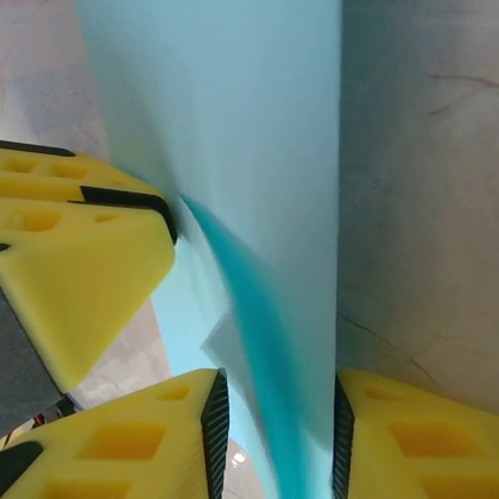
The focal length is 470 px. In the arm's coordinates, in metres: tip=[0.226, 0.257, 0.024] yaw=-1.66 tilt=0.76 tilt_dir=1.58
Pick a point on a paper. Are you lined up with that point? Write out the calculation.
Paper: pixel (239, 71)
Going straight down, the gripper lands at: (289, 379)
Offset right in the image ~ -0.015 m
Offset up in the image ~ 0.059 m
Image right, in the arm's axes = (cos(yaw), sin(yaw)) = (cos(-1.66), sin(-1.66)) = (-0.089, -0.996)
Image up, in the arm's axes = (-sin(yaw), cos(yaw)) = (0.996, -0.089)
Move = offset right * image right + offset up * image up = -0.015 * (-0.089, -0.996) + 0.059 * (0.996, -0.089) = (0.060, 0.010) m
Target = tip + move = (0.226, 0.257) + (0.060, 0.010) = (0.286, 0.267) m
Distance to move = sqrt(0.060**2 + 0.010**2) = 0.061 m
Lined up (within 0.02 m)? 0.061 >= 0.02, so no
